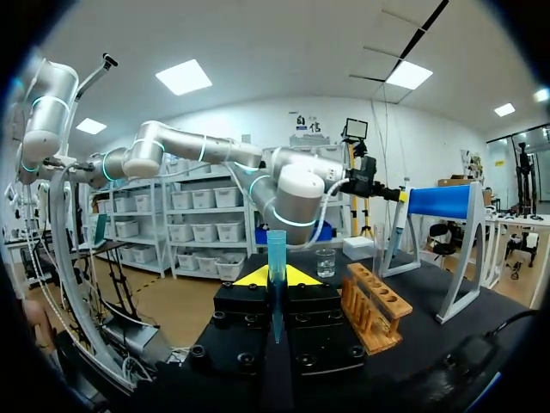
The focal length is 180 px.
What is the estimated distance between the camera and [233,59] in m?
1.585

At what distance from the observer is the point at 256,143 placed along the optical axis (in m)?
2.546

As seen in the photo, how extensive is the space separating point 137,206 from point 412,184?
4.364 m

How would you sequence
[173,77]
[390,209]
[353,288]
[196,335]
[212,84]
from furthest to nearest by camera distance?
[390,209] → [212,84] → [173,77] → [196,335] → [353,288]

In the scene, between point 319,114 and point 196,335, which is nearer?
point 196,335

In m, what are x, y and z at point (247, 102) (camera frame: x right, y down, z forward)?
(-0.505, -1.562, 2.568)

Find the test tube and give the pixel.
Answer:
[277,250]

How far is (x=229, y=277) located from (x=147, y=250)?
159.0 cm

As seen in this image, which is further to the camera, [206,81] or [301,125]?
[301,125]

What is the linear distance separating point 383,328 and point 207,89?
9.460 ft

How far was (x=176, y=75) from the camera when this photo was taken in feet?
5.147

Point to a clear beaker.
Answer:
[325,261]

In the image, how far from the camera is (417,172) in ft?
8.017

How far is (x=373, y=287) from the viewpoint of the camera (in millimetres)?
282

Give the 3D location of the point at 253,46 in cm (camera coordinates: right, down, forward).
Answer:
(-27.2, -164.0, 138.9)

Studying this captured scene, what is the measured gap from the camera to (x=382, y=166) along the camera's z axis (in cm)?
245.9

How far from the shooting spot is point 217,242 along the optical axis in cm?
207.7

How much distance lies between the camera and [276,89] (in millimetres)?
2339

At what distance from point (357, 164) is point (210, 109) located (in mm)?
2497
